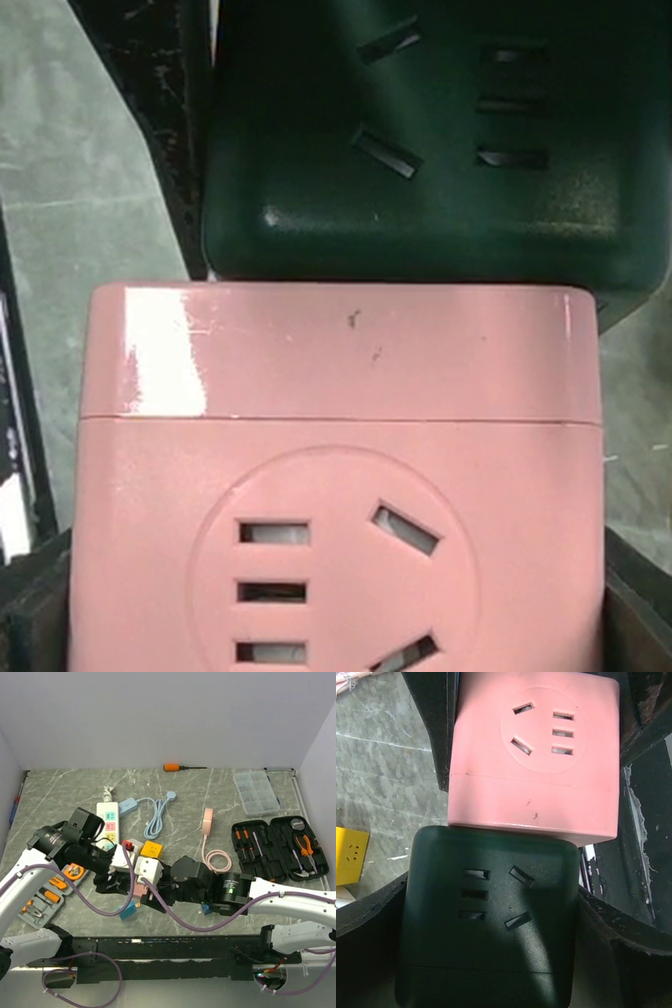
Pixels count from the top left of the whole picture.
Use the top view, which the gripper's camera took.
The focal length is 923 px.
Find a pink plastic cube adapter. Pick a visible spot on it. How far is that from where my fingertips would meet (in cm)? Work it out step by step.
Where the fingertips would meet: pixel (349, 516), depth ≈ 14.9 cm
Pink plastic cube adapter: pixel (336, 533), depth ≈ 9.9 cm
Ahead = object depth − fingertip depth = 9.9 − 14.9 = -5.0 cm
Right of the fingertips ≈ 0.0 cm
Down from the fingertips ≈ -0.4 cm
Straight-line distance = √(ahead² + right² + down²) = √((-5.0)² + 0.0² + (-0.4)²) = 5.0 cm
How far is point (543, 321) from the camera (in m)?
0.103
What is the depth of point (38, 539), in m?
0.329
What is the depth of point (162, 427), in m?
0.100
